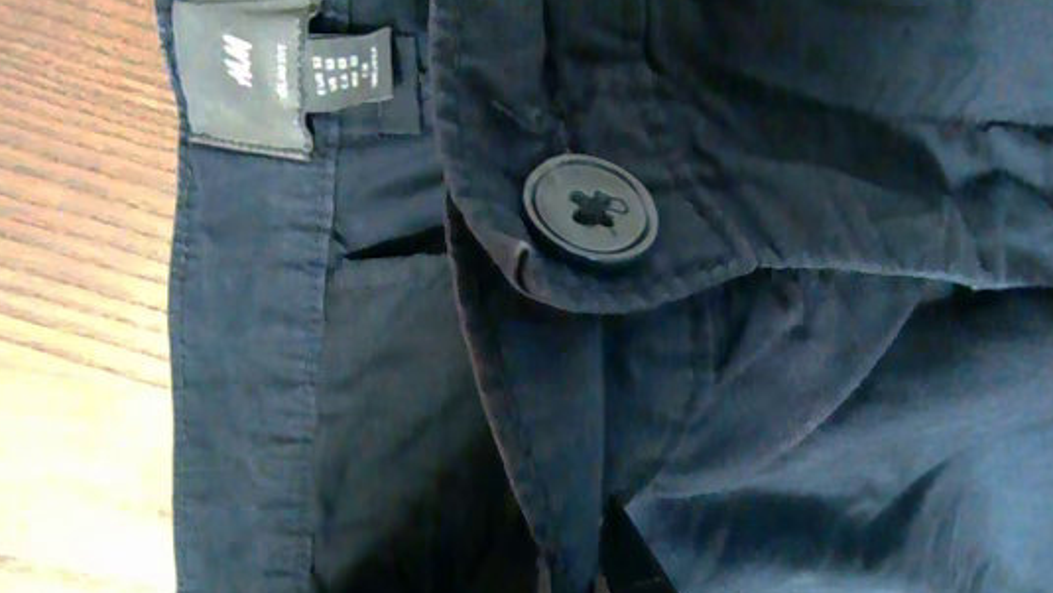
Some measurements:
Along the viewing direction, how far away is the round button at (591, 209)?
147 mm.
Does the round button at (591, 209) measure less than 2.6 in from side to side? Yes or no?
Yes.
